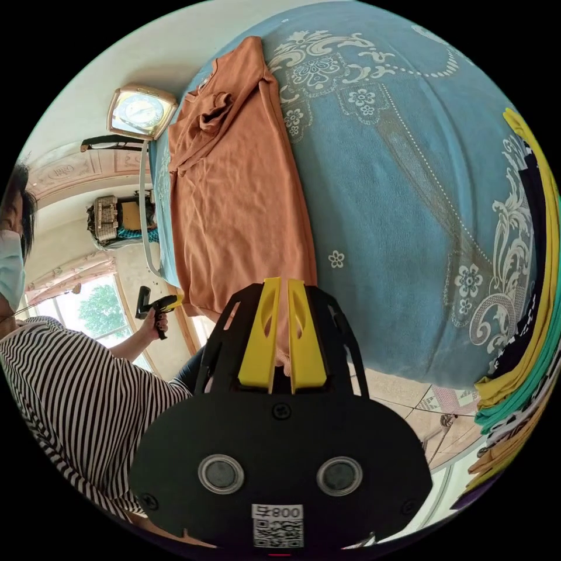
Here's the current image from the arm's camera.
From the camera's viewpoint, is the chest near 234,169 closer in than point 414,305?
No
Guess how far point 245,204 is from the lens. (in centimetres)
34.3 cm
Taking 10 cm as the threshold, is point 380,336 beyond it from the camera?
Yes
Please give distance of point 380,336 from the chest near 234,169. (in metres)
0.472 m
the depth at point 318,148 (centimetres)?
21.0 cm
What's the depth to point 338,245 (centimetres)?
24.4 cm
